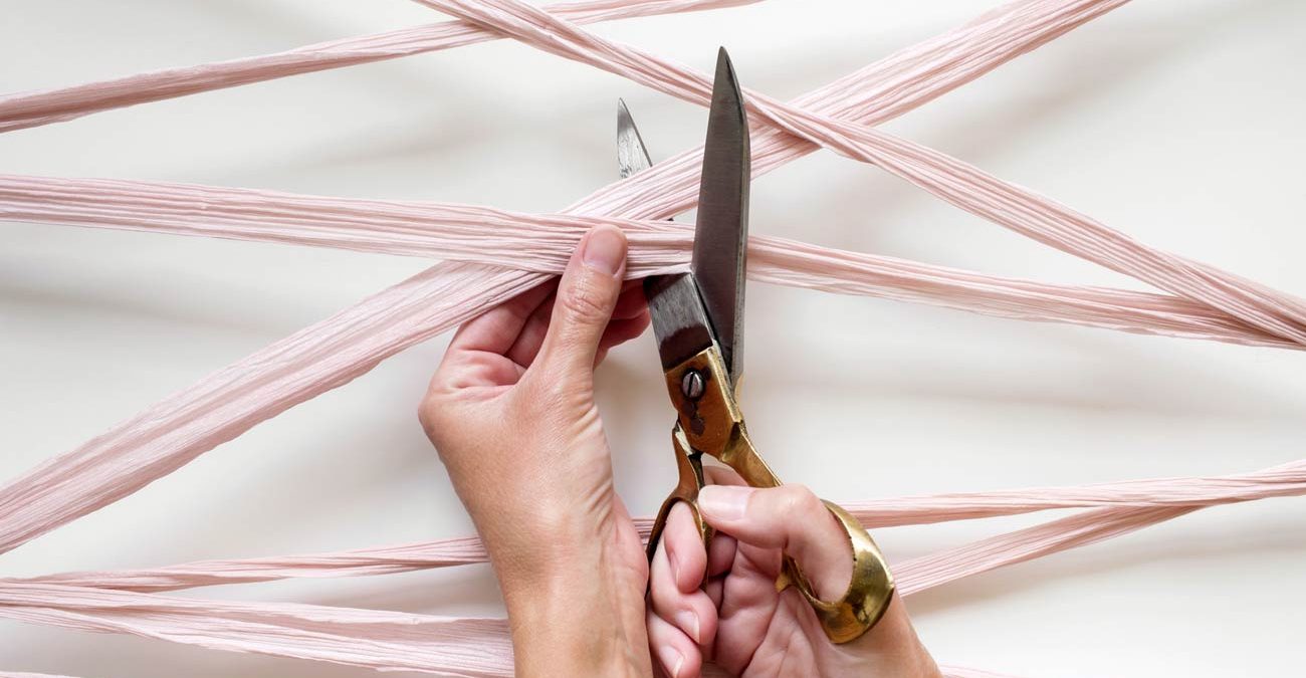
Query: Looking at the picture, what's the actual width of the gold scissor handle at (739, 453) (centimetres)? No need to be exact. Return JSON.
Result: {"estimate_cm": 6}
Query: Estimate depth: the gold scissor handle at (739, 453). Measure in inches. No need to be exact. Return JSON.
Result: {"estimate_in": 14}
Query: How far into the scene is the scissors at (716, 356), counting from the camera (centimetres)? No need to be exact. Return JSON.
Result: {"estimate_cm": 37}
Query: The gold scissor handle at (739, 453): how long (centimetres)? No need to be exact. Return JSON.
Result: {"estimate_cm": 12}
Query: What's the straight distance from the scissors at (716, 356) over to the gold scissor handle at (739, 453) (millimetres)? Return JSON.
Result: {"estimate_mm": 38}
